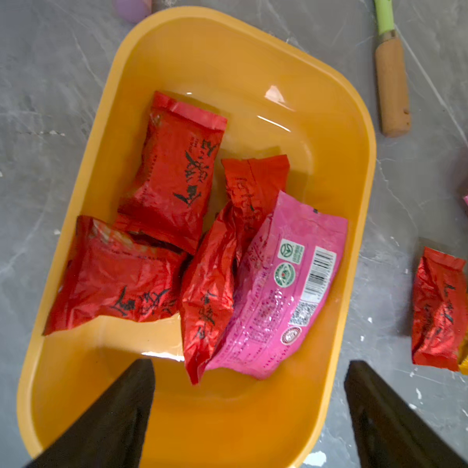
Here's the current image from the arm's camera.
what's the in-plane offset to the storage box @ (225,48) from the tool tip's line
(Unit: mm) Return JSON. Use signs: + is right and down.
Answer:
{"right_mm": -12, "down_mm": -108}
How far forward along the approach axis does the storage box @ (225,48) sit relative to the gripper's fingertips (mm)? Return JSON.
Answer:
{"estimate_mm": 131}
